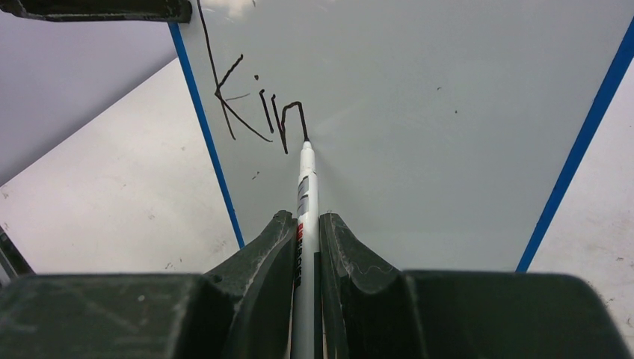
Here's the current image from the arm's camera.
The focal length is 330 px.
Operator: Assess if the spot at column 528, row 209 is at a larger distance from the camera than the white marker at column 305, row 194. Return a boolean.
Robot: True
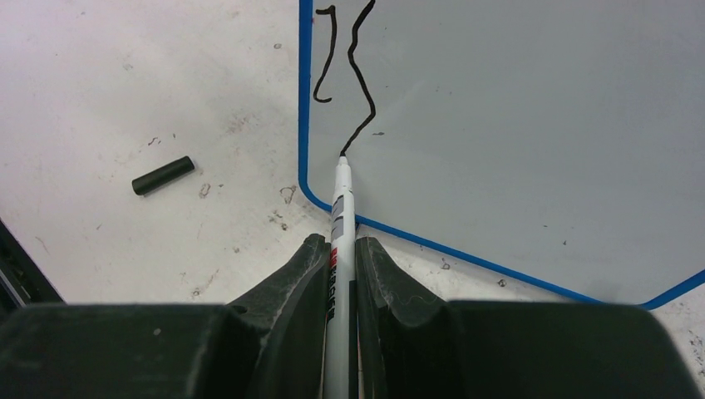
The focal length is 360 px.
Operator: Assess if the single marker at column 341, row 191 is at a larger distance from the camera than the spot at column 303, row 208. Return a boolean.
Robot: False
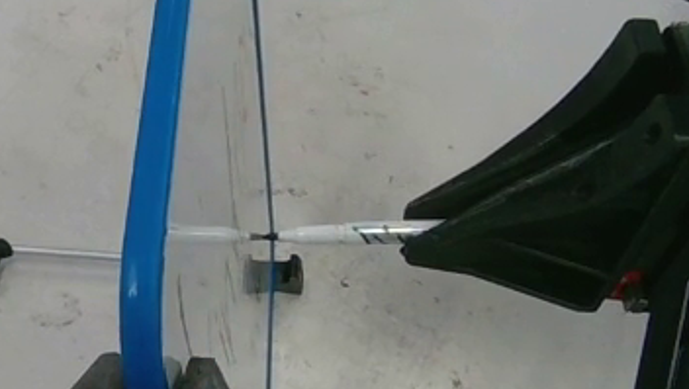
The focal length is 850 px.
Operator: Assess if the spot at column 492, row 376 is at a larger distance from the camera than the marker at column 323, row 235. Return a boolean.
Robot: True
